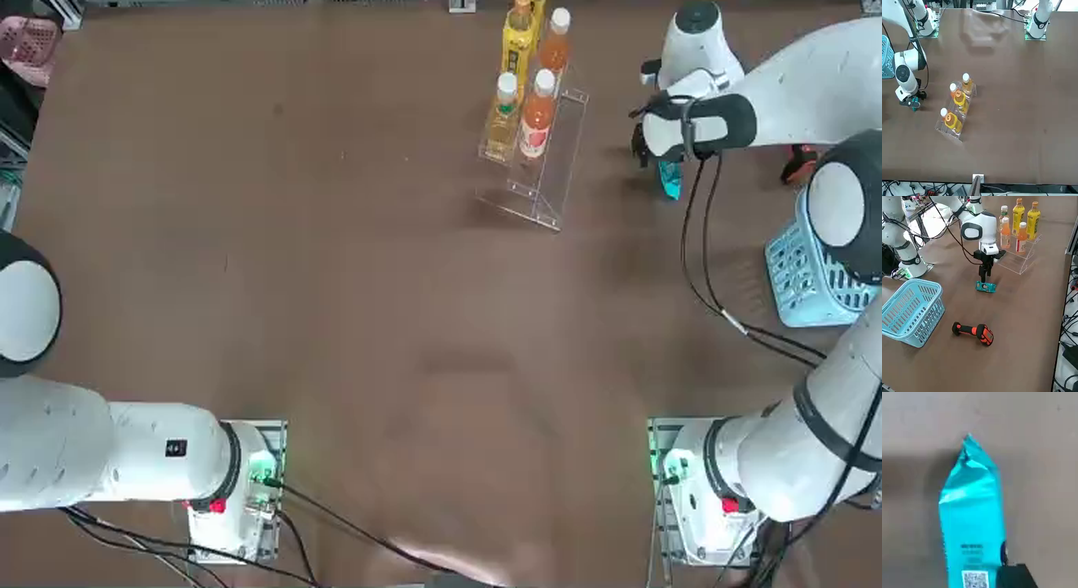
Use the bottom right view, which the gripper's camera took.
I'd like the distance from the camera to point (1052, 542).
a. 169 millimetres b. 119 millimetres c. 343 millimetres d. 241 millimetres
d. 241 millimetres
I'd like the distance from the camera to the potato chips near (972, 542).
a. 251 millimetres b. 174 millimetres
b. 174 millimetres
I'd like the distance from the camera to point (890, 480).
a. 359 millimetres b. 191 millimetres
b. 191 millimetres
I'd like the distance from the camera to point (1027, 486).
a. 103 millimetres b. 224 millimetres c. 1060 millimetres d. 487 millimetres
b. 224 millimetres
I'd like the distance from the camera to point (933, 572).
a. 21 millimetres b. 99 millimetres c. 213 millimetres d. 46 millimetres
c. 213 millimetres
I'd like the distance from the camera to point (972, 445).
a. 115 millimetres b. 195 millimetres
b. 195 millimetres
